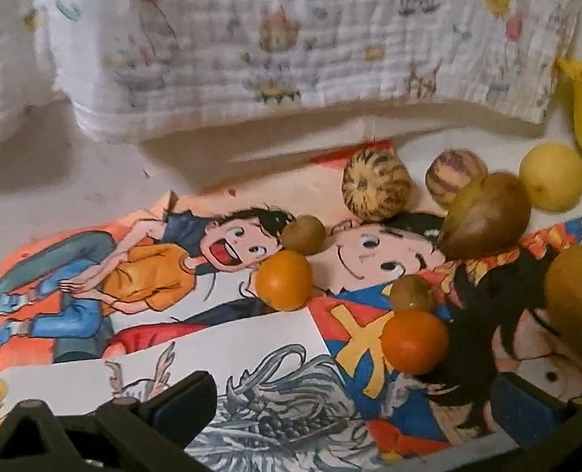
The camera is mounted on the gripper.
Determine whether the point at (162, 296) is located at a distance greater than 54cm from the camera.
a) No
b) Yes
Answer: a
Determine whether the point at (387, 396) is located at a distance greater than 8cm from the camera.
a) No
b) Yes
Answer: b
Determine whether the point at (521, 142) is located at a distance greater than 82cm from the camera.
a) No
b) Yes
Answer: a
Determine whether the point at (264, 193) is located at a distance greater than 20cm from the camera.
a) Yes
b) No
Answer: a
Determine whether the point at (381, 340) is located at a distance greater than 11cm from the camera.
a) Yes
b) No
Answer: a
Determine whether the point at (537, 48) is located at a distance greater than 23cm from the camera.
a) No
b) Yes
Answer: b
